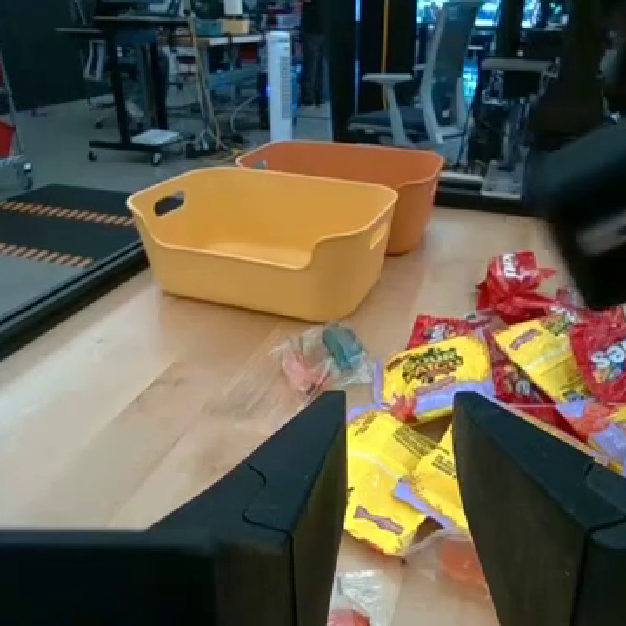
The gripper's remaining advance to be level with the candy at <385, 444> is 6 inches.
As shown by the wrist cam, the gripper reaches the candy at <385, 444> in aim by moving down.
